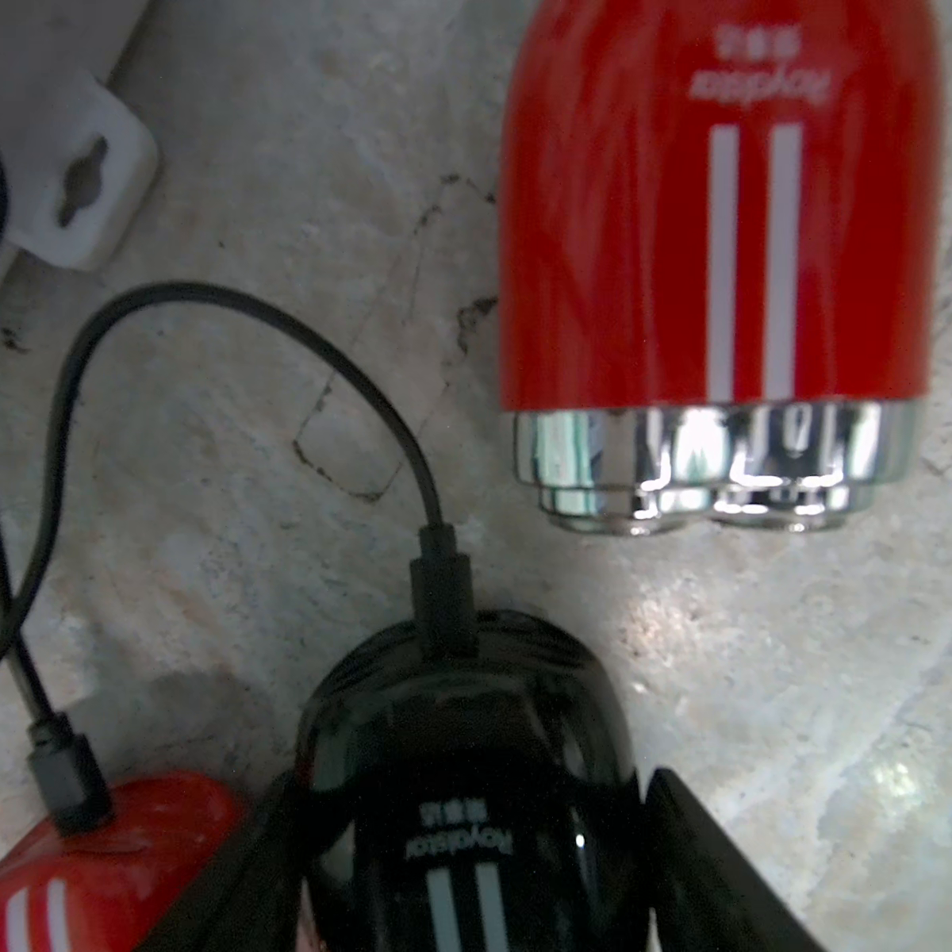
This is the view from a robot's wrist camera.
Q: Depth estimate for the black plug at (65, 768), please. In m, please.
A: 0.090
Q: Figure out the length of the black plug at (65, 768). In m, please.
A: 0.019
